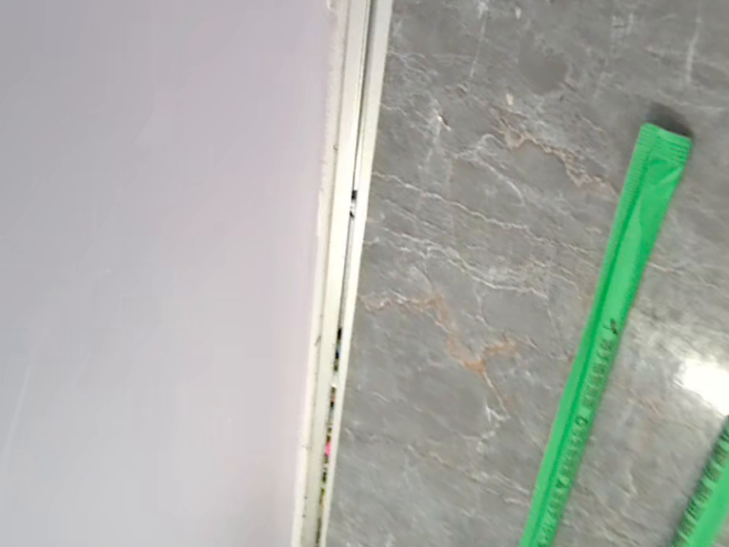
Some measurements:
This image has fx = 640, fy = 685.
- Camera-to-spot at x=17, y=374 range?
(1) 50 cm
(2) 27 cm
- 2
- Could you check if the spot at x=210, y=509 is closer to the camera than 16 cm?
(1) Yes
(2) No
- 2
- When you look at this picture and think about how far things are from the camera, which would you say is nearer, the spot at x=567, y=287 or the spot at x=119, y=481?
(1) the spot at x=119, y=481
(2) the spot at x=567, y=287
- 2
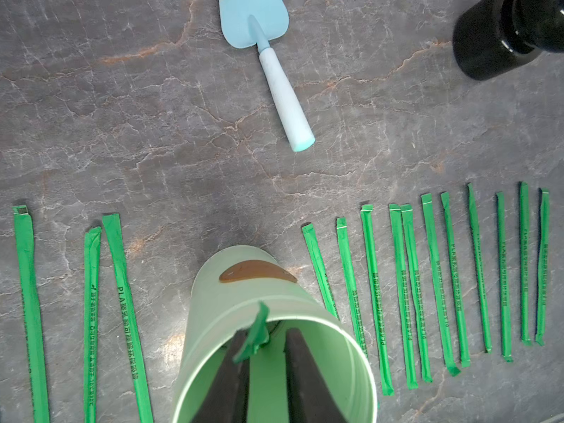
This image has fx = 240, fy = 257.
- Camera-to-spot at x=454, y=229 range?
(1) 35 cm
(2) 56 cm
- 1
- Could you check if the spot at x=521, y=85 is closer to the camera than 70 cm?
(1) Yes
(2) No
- 1
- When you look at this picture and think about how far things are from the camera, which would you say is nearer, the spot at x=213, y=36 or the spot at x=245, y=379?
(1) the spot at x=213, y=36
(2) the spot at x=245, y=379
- 2
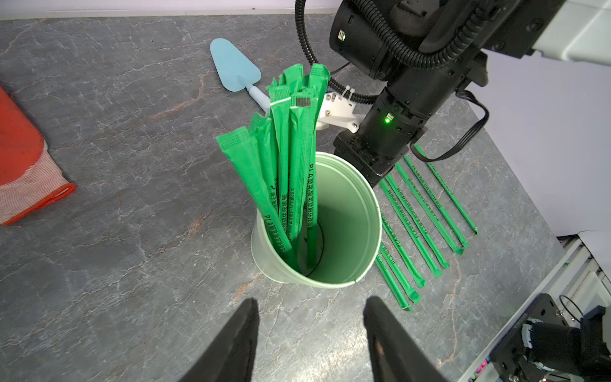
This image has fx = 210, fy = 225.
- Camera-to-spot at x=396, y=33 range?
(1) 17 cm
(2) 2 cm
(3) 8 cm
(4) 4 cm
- 1
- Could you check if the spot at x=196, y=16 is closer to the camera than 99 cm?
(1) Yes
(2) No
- 1
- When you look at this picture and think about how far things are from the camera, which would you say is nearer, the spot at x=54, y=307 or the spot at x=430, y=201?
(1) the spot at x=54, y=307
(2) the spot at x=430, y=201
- 1
